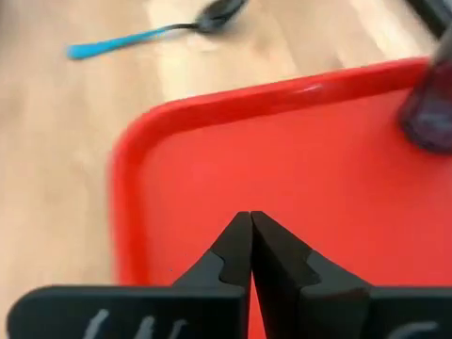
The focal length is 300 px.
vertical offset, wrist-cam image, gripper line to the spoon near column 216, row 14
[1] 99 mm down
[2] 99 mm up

[2]

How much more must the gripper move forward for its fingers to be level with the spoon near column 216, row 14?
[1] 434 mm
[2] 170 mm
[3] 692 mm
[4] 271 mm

[4]

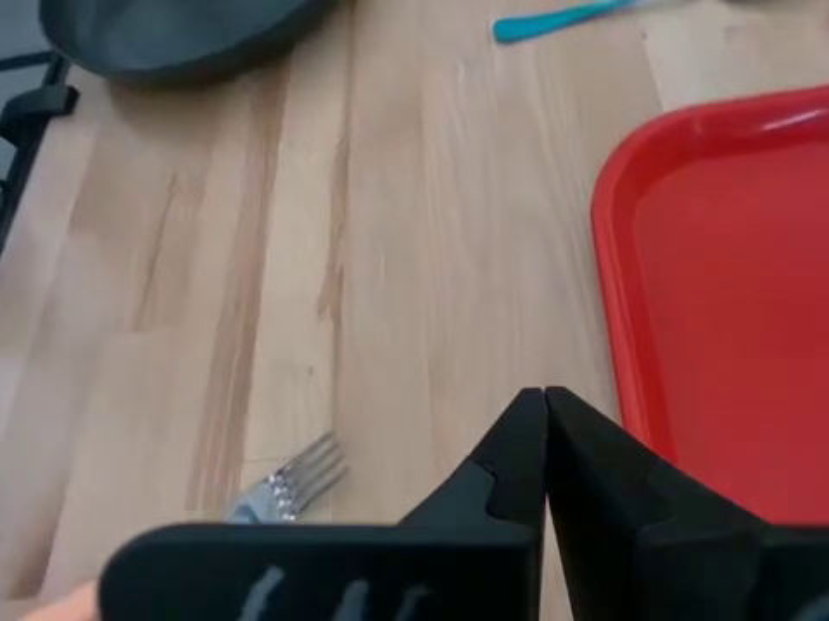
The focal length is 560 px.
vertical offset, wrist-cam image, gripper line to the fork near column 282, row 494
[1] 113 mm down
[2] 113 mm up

[1]

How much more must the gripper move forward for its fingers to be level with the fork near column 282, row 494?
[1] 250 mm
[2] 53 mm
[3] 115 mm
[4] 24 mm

[3]

